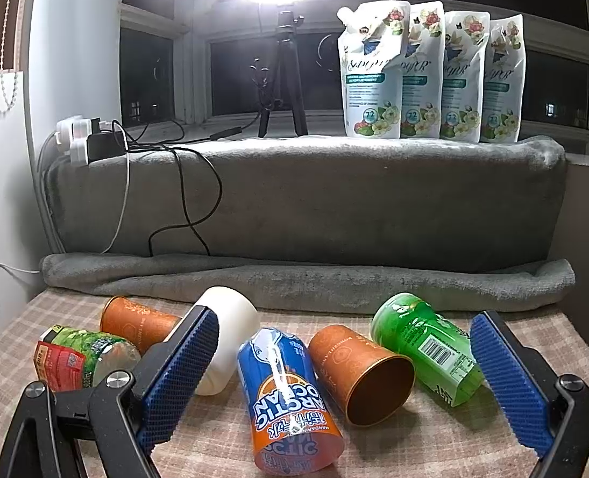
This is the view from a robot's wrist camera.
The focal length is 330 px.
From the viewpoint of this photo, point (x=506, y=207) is 35.9 centimeters away.
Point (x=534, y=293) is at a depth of 32.2 centimeters.
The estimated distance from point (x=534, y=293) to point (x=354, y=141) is 29.7 centimeters.
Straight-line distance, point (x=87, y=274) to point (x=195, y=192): 23.6 centimeters.
